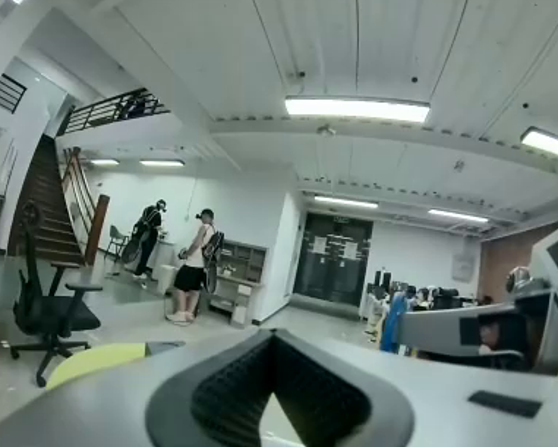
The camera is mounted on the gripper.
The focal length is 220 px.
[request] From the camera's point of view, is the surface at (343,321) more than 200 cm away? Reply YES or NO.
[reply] YES
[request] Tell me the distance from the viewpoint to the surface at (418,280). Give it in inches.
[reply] Around 184.4 in
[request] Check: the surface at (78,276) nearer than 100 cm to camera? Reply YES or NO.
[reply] NO
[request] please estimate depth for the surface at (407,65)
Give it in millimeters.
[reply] Around 1388 mm
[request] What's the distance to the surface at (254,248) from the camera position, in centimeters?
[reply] Around 350.1 cm
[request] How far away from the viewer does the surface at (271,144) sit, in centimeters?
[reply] Around 316.2 cm
